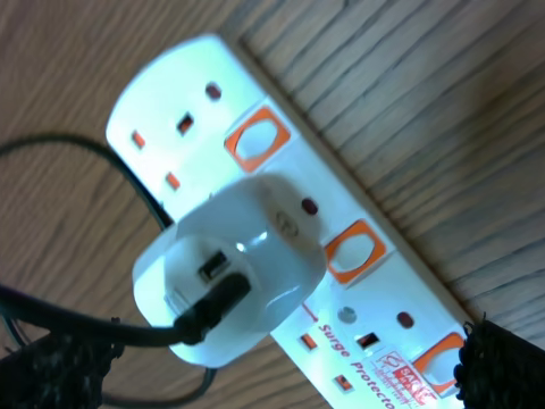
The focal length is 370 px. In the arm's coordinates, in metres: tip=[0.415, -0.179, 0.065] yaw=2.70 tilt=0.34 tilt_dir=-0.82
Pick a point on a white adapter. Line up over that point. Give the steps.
White adapter: at (232, 267)
Where the gripper would land: (311, 295)
Gap right in the picture ~ -0.022 m
Gap up in the picture ~ 0.009 m
Picture right, in the arm's axes = (cos(yaw), sin(yaw)) = (cos(2.70), sin(2.70)) = (-0.904, 0.427)
Picture up, in the arm's axes = (-sin(yaw), cos(yaw)) = (-0.427, -0.904)
Move = gap right * picture right + gap up * picture up = -0.022 * (-0.904, 0.427) + 0.009 * (-0.427, -0.904) = (0.016, -0.018) m
Target = tip + move = (0.415, -0.179) + (0.016, -0.018) = (0.431, -0.197) m
Distance to move = sqrt(0.016**2 + (-0.018)**2) = 0.024 m
Lined up to begin with (within 0.02 m)? 0.024 >= 0.02, so no
